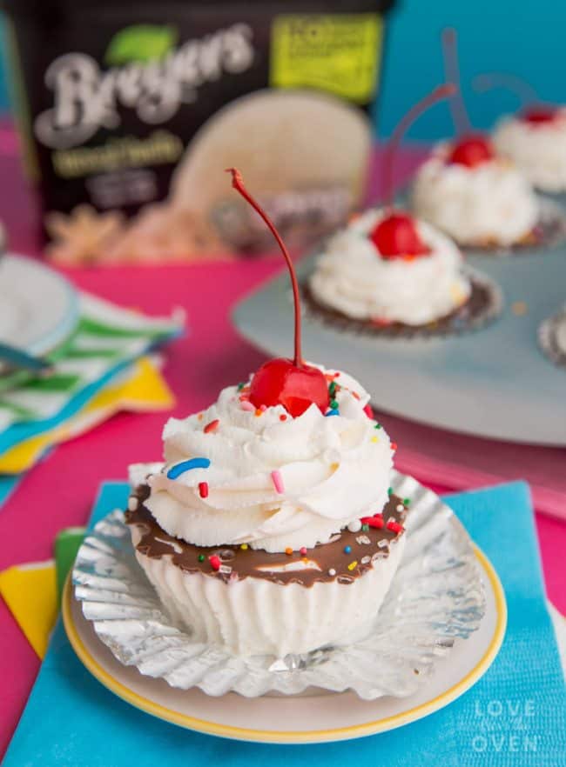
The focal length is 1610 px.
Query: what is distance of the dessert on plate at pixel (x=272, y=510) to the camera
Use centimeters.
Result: 41 cm
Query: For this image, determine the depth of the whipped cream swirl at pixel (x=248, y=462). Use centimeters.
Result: 41 cm
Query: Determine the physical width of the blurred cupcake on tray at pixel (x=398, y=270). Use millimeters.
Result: 67 mm
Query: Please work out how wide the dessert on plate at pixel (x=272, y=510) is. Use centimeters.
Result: 7 cm
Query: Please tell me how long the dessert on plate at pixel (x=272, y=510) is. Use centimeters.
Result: 12 cm
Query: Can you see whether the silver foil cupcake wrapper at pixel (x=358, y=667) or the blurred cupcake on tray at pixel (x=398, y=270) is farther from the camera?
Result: the blurred cupcake on tray
